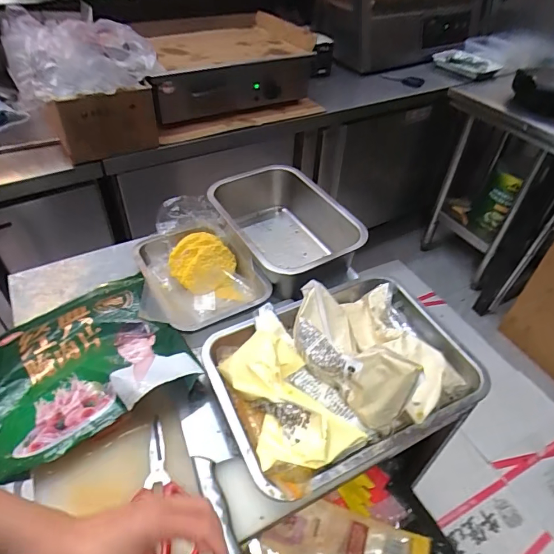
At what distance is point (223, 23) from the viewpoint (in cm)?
113.0

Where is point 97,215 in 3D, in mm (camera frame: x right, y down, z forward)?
(-548, -189, 1280)

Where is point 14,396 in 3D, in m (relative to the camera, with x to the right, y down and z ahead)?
(-0.366, 0.166, 0.585)

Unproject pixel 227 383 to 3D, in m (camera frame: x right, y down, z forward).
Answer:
(-0.070, 0.151, 0.593)

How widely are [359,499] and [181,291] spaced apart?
489 mm

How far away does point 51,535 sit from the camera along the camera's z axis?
1.112 feet

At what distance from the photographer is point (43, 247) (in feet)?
4.752

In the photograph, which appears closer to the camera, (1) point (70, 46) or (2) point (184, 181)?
(1) point (70, 46)

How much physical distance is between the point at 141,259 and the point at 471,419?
1156mm

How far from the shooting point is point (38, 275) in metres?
0.788

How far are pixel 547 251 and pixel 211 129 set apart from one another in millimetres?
1116

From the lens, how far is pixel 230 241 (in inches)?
31.78

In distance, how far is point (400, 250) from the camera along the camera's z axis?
1.837 meters

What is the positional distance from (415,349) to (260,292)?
276mm

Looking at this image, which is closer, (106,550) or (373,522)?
(106,550)

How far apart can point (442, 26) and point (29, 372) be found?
156.7cm

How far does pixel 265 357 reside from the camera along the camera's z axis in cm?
55.0

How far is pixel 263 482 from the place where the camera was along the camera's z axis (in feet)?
1.598

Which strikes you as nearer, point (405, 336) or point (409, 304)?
point (405, 336)

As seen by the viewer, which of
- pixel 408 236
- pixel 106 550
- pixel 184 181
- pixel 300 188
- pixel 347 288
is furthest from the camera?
pixel 408 236

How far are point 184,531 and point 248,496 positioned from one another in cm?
17.2

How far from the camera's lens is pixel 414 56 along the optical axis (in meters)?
1.457

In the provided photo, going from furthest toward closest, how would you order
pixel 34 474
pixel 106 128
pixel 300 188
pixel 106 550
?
pixel 106 128 → pixel 300 188 → pixel 34 474 → pixel 106 550
